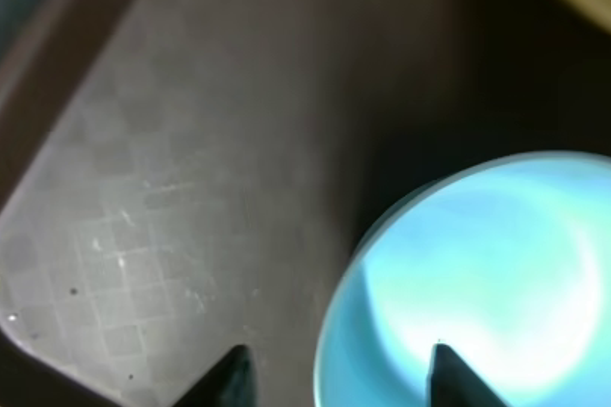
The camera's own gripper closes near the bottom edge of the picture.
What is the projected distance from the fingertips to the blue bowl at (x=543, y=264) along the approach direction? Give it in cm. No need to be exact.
6 cm

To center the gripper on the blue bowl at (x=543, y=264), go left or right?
right

